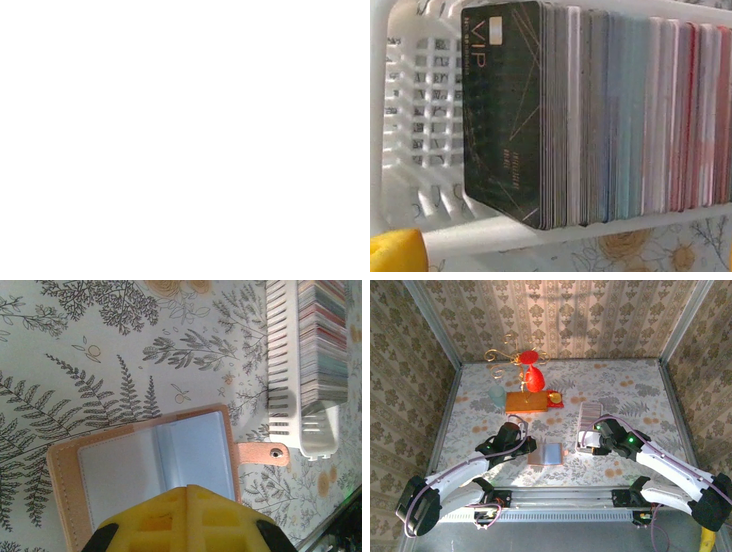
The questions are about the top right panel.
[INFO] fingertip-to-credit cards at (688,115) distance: 10.5 cm
